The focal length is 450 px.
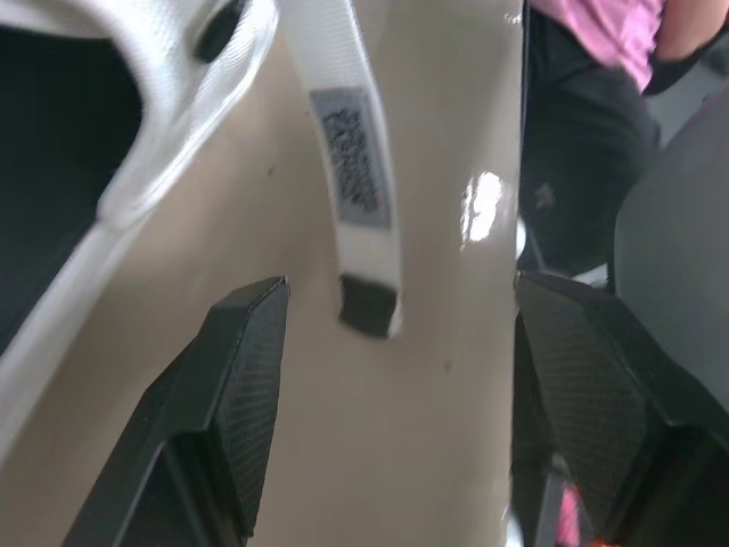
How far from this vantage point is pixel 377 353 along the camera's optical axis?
0.142 metres

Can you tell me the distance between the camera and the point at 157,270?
0.125 metres

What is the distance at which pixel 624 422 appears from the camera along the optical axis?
0.211ft

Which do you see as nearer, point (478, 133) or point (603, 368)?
point (603, 368)

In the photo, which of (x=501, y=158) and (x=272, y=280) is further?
(x=501, y=158)

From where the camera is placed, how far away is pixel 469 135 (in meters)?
0.220

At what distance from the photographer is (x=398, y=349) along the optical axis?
146 mm

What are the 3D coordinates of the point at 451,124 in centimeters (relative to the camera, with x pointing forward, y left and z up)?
(21.7, -4.0, 7.0)

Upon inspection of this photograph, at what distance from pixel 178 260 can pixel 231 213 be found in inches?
0.93

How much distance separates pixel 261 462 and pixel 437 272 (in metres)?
0.107

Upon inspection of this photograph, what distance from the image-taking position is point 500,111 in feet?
0.796

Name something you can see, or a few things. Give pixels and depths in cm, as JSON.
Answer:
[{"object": "person", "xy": [592, 47], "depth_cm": 78.2}]

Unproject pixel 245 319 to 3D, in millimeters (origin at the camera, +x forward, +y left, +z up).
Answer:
(74, 20, -8)

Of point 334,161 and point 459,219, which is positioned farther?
point 459,219

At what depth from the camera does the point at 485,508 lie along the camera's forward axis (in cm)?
13.5

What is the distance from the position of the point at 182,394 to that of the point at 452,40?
0.254m

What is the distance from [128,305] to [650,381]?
0.117 meters

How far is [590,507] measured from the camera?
0.236 ft
